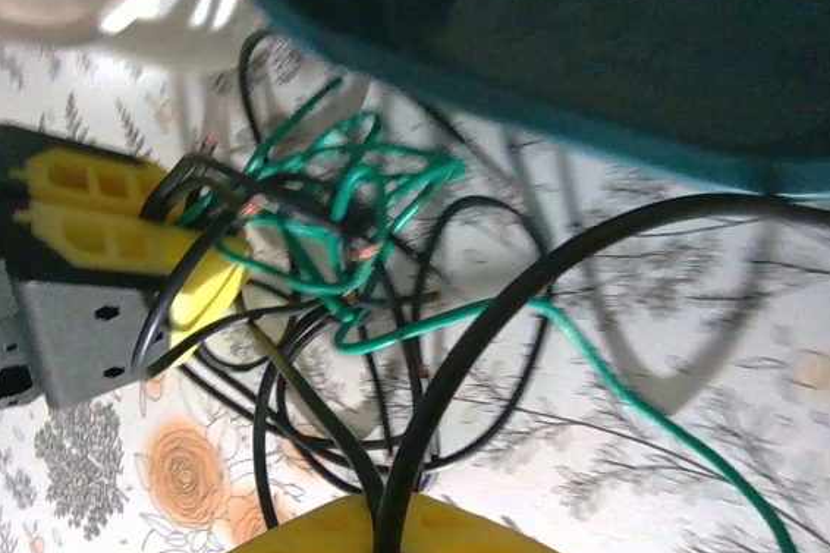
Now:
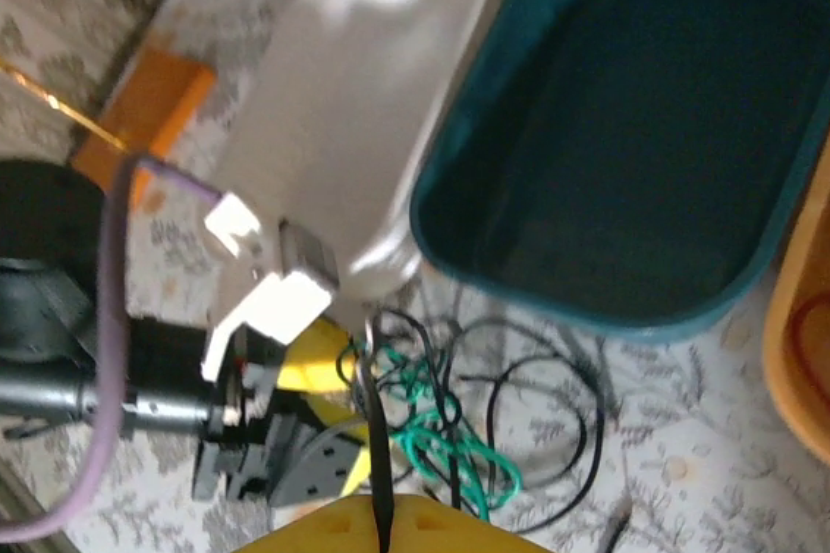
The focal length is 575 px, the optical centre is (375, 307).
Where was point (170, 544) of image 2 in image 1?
[0, 476]
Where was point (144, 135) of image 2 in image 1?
out of view
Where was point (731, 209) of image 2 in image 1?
out of view
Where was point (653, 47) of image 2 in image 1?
out of view
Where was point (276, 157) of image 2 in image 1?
out of view
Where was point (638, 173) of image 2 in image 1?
out of view
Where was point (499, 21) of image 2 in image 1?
out of view
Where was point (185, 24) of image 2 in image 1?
out of view
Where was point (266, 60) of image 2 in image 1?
out of view
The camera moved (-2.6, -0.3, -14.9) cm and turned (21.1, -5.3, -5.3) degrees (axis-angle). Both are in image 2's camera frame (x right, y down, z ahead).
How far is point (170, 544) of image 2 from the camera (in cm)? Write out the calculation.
Same point in image 1: (0, 476)
Lens distortion: small
Corrected for the turn = (0, 476) rotated by (-21.1, 5.3, 5.3) degrees = (-14, 685)
Shift in x = -14 - 170 = -184 px
Pixels from centre = -14 - 375 = -389 px
Depth = (focal length * move right - pixels from centre * move ahead) / shift = (575 * (-2.6) - (-389) * (-14.9)) / (-184) = (-1495 - 5796.1) / (-184) = -7291.1 / (-184) = 39.6 cm
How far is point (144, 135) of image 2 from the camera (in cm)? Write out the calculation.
Same point in image 1: out of view, so can't triangulate
Depth by eye: about 55.3 cm
